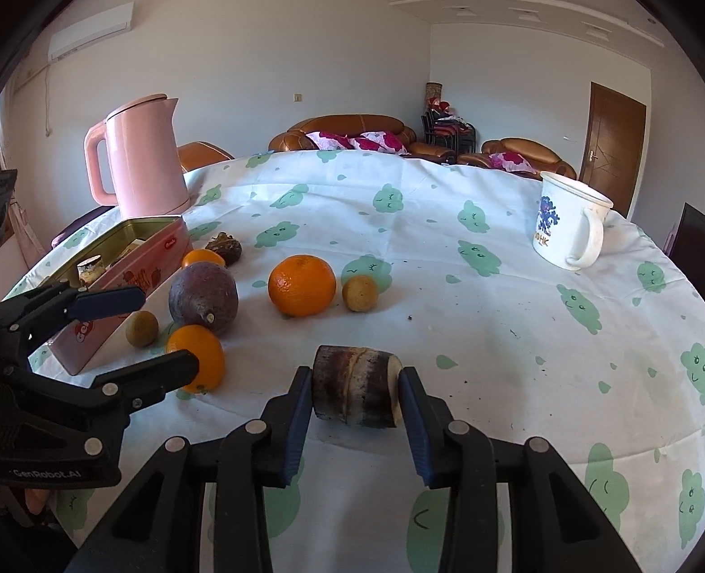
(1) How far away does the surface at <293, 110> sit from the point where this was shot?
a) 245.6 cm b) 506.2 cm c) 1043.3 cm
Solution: a
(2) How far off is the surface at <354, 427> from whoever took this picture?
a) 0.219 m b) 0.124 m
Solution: b
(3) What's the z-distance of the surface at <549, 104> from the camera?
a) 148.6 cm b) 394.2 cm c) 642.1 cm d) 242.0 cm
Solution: d
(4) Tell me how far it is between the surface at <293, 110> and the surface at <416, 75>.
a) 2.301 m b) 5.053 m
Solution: a
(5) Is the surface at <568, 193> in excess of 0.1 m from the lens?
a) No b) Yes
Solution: b
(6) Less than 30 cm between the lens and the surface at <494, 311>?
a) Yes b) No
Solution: a
